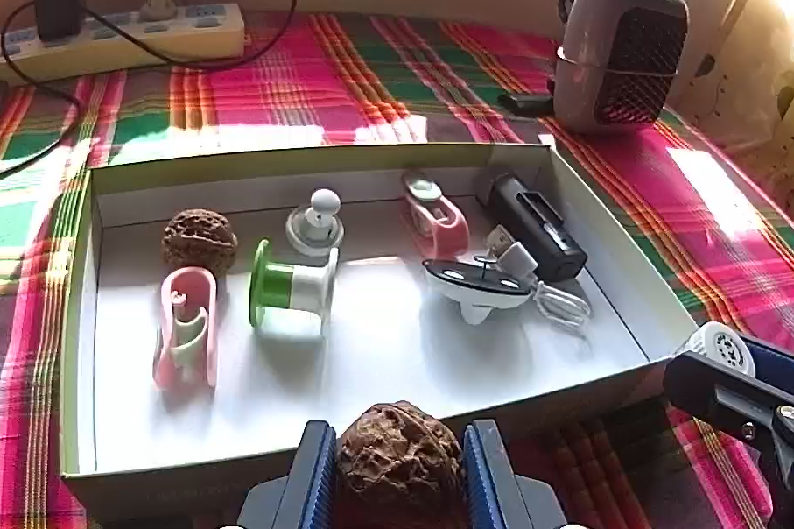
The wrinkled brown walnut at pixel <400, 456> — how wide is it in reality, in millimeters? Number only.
28
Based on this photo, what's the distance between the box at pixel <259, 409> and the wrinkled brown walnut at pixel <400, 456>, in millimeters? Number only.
93
